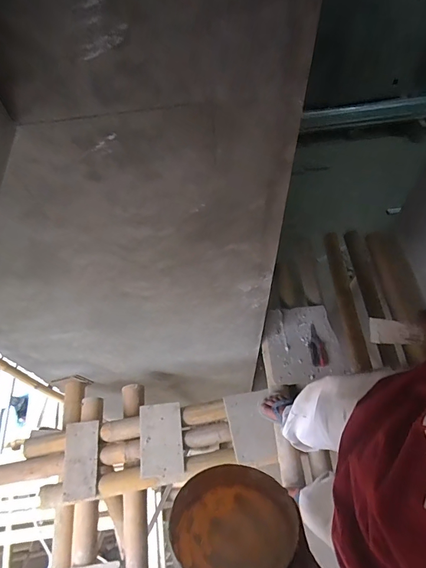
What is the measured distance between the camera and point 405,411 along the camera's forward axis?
411 mm

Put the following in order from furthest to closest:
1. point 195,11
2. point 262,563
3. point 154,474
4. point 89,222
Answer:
point 154,474 → point 89,222 → point 195,11 → point 262,563

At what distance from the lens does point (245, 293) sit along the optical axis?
107.7 cm

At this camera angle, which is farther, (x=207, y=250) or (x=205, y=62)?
(x=207, y=250)

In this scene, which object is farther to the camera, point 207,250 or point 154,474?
point 154,474

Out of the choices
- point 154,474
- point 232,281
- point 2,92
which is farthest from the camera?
point 154,474

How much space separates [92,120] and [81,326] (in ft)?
2.646

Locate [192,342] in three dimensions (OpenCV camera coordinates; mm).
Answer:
(-86, 237, 1444)

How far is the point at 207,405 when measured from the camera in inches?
56.52

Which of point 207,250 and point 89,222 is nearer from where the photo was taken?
point 89,222

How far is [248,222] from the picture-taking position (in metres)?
0.777

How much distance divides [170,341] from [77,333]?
0.356 metres

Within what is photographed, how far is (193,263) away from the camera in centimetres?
90.4

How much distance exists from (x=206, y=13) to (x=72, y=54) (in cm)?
18.2

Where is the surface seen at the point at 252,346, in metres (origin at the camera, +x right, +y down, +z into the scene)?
(0.172, 0.273, 1.553)

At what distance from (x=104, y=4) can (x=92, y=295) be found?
73.2 centimetres

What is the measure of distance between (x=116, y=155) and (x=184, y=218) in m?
0.204

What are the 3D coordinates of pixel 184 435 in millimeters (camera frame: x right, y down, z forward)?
(-112, 590, 1379)

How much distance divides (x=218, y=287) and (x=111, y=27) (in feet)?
2.288

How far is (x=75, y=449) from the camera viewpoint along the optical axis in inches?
52.80

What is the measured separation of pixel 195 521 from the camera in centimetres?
43.8

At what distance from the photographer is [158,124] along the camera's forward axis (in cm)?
56.6

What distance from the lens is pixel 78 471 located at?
130.9 cm
